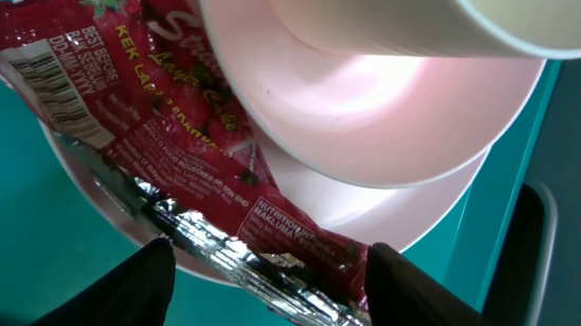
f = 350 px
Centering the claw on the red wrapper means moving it 4.8 cm to the left and 4.9 cm up.
